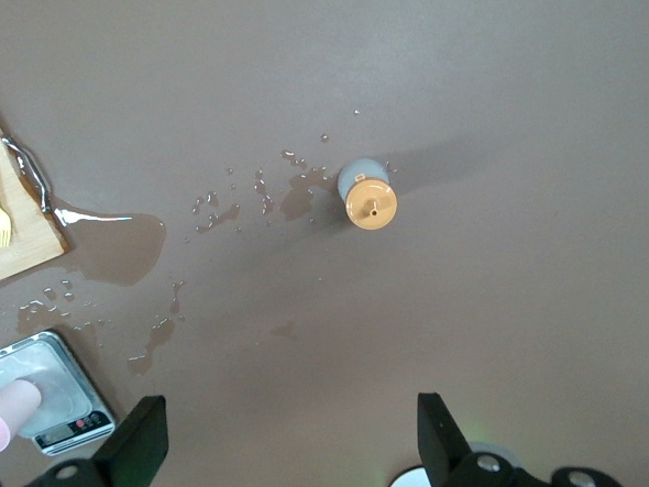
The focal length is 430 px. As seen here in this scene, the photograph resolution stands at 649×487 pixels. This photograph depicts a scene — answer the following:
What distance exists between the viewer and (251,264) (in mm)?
635

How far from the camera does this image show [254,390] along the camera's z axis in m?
0.695

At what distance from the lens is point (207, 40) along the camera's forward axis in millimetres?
551

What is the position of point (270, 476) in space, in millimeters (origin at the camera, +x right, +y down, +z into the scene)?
(-96, 411, 743)

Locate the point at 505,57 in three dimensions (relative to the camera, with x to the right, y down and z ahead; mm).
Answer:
(234, -241, 549)

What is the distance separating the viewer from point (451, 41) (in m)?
0.546

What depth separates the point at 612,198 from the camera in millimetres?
596

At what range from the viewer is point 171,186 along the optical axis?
60.5cm

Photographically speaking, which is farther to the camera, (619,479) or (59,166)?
(619,479)

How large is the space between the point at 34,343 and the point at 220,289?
296 mm

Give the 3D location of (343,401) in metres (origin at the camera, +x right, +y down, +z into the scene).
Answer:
(0.031, 0.260, 0.697)

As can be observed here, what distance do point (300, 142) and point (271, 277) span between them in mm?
204

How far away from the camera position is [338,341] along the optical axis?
667 mm

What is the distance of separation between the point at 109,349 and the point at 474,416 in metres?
0.607

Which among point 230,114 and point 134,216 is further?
point 134,216

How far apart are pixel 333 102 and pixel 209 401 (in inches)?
20.23

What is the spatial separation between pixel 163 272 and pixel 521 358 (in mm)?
573

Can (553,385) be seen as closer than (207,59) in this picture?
No

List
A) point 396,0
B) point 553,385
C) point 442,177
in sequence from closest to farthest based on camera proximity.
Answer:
point 396,0 → point 442,177 → point 553,385

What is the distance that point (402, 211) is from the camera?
60.8 cm

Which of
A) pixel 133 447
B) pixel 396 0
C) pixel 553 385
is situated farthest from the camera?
pixel 553 385

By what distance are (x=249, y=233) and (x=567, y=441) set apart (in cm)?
62.9

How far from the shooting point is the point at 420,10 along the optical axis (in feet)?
1.761
